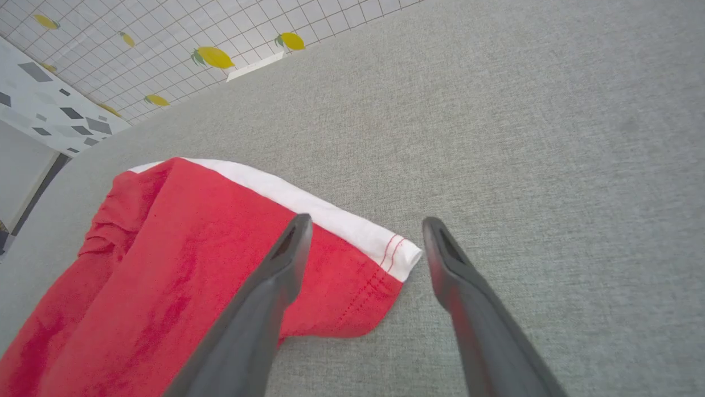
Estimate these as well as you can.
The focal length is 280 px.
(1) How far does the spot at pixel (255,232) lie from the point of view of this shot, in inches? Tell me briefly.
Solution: Looking through the camera, the spot at pixel (255,232) is about 7.7 inches away.
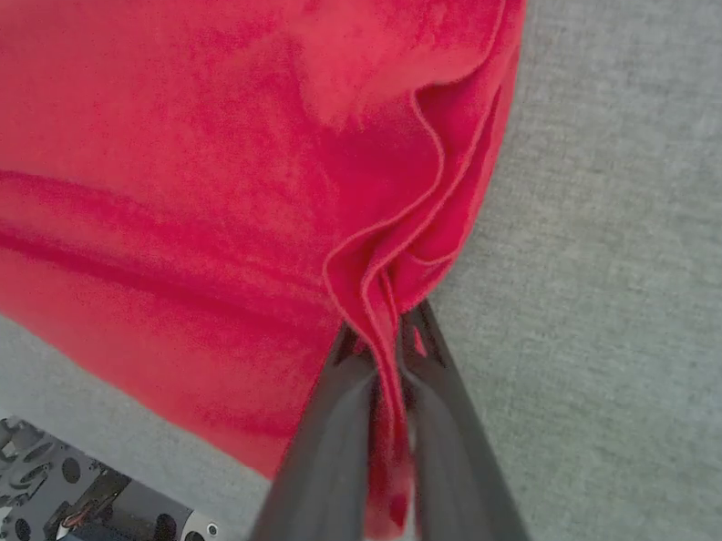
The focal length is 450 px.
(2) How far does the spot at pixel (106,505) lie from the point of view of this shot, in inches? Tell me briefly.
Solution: Looking through the camera, the spot at pixel (106,505) is about 19.8 inches away.
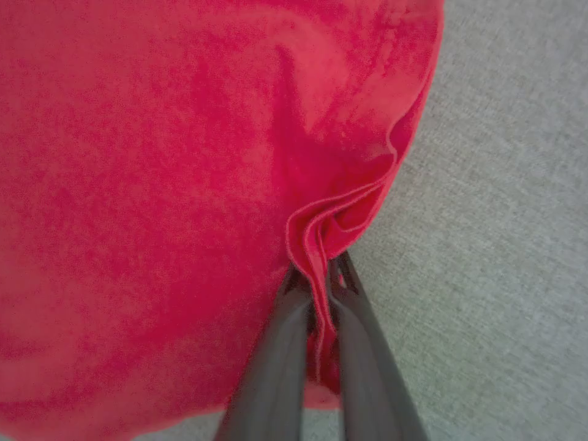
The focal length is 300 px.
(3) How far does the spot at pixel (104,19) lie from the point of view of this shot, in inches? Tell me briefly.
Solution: Looking through the camera, the spot at pixel (104,19) is about 3.8 inches away.
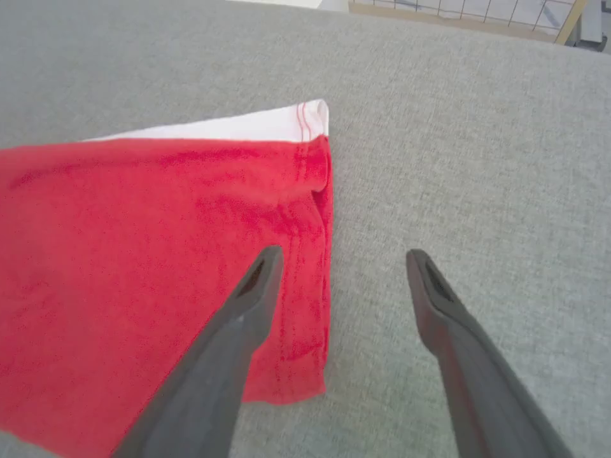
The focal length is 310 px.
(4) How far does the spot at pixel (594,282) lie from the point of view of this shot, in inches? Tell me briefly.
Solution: Looking through the camera, the spot at pixel (594,282) is about 5.1 inches away.
